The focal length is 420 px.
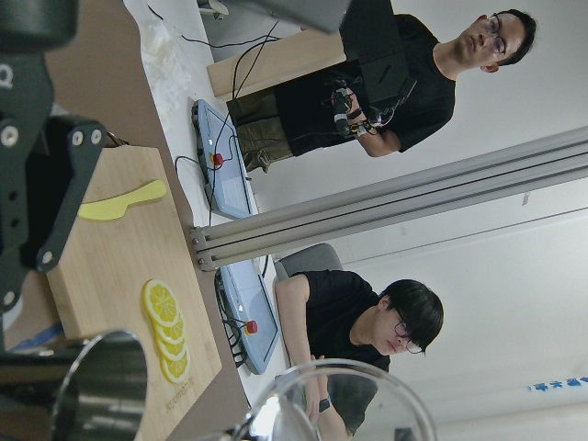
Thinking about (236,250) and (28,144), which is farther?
(236,250)

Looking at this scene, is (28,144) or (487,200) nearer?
(28,144)

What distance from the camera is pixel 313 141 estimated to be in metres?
1.635

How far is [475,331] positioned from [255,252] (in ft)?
7.468

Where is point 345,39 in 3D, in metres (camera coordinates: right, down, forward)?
(0.139, -0.492, 1.167)

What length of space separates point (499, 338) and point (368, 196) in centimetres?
231.6

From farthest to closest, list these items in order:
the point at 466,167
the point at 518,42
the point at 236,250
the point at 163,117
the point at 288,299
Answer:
the point at 518,42
the point at 288,299
the point at 163,117
the point at 236,250
the point at 466,167

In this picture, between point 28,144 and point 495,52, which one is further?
point 495,52

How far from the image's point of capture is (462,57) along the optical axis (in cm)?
148.9

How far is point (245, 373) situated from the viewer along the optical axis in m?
0.964

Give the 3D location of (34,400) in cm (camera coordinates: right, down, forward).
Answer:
(-6.6, 4.6, 10.7)

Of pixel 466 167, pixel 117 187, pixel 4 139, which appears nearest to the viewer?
pixel 4 139

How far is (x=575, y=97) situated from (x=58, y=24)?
8.850 feet

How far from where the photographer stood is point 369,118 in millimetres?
1227

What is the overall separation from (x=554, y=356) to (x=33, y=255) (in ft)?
9.545

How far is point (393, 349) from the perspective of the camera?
1.208m

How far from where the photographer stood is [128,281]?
45.8 cm

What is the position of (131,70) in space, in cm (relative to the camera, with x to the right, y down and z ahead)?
(-23.6, -21.5, 61.5)

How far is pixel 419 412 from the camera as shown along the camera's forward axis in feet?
1.059

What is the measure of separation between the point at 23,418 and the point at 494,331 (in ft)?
9.041

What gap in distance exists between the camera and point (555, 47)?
7.278 feet

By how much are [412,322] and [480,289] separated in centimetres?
152.9

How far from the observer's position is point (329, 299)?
135.6 centimetres
